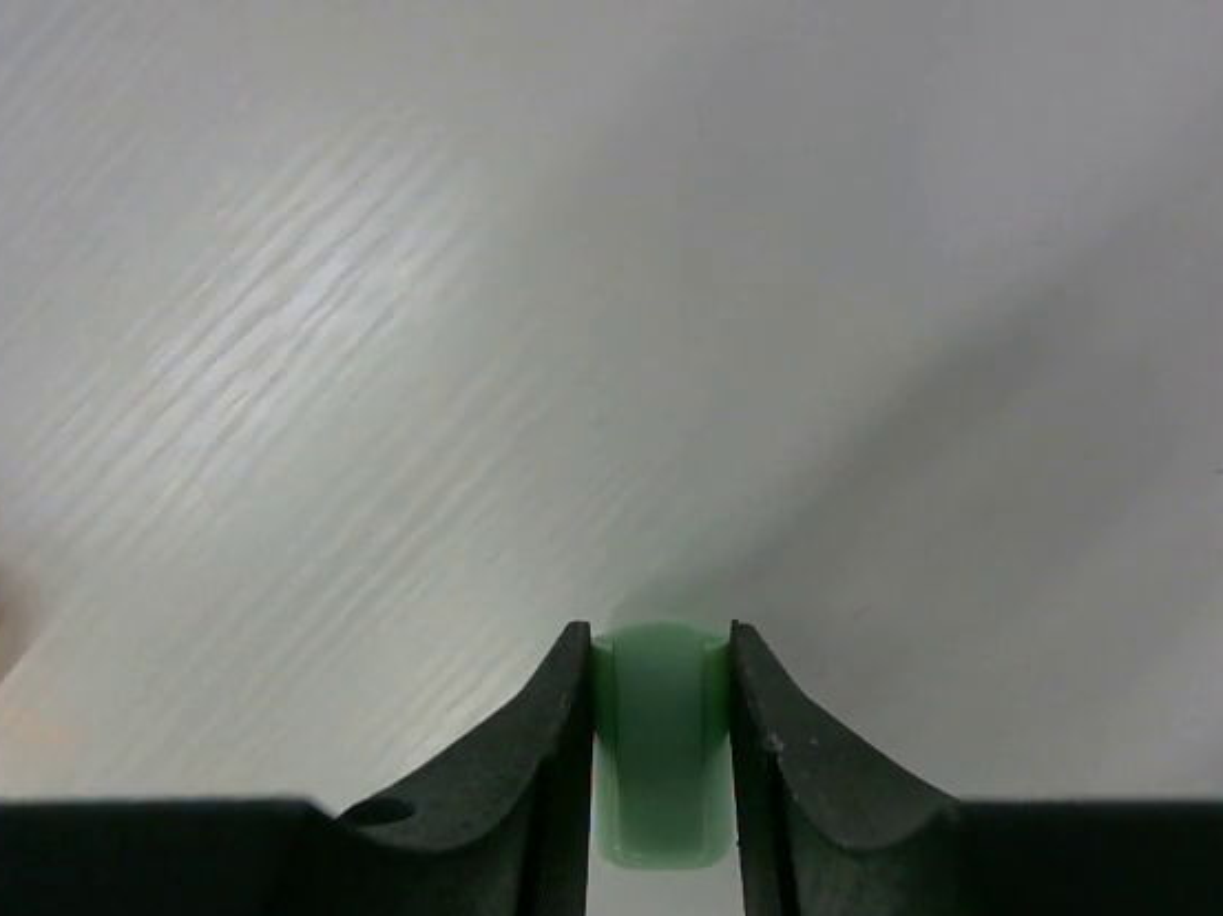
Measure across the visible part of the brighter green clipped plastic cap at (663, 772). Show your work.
Real size ≈ 4.1 cm
Opposite edges: (661, 624), (665, 868)
Size in pixels = √((665 - 661)² + (868 - 624)²) = 244 px
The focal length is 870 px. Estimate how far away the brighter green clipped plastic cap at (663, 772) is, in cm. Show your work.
Distance = focal length · real size / size in pixels = 870 · 4.1 / 244 = 14.6 cm
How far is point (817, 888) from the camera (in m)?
0.06
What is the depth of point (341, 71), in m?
0.14
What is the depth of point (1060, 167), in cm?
14.8
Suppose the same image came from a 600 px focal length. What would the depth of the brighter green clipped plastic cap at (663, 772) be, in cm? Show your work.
Distance = focal length · real size / size in pixels = 600 · 4.1 / 244 = 10.1 cm
